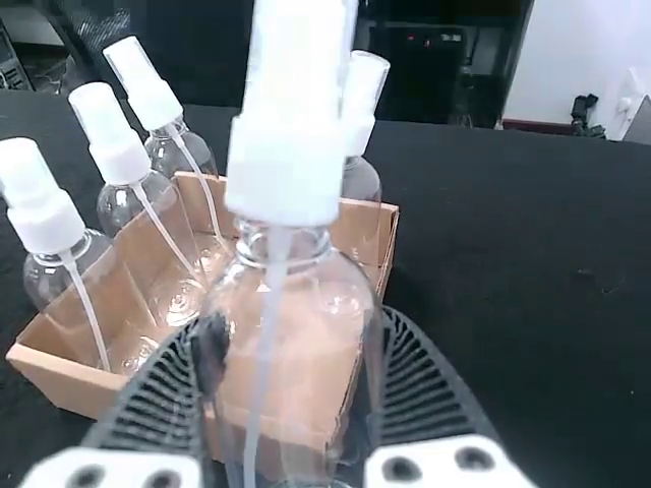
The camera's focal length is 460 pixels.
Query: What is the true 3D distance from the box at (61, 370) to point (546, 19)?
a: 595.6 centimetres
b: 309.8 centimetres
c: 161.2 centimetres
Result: c
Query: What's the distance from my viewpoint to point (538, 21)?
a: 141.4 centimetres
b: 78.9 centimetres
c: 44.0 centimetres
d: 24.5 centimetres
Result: a
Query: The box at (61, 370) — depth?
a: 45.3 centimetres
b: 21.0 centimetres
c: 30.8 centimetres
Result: b
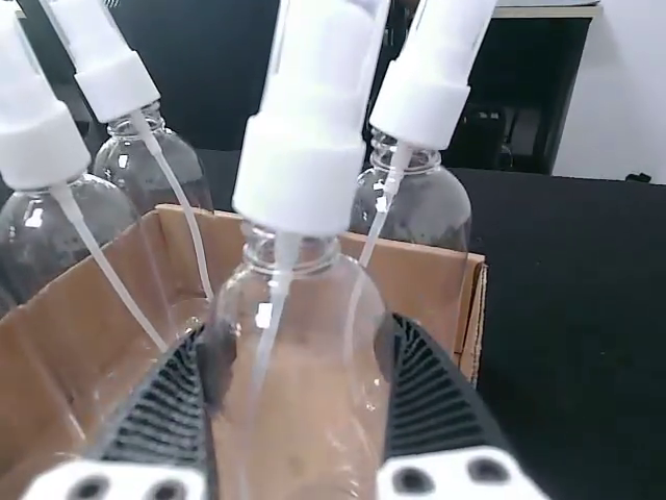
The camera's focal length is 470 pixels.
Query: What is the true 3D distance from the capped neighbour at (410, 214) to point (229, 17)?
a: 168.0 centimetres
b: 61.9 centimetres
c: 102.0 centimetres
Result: b
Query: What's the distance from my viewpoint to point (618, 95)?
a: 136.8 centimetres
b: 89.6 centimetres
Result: a
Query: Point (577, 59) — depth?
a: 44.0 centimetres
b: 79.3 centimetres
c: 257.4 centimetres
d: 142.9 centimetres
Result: d
